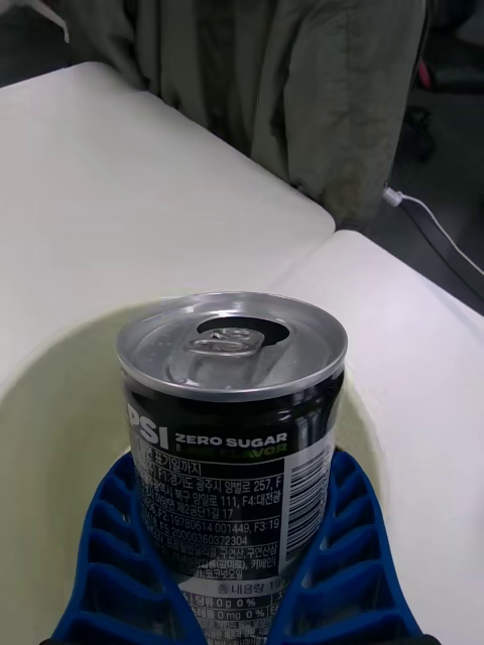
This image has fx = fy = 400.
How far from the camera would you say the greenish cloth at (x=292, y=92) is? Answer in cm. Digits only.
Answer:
56.3
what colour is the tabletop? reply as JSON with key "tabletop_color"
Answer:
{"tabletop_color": "white"}
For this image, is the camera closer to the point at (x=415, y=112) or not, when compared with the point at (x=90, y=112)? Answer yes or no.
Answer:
no
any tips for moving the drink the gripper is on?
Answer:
Keep it upright and squeeze gently, since the can is already open and could spill or dent.
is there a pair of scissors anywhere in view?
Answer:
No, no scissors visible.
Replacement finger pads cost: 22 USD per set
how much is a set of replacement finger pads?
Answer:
A set of replacement finger pads costs 22 USD.
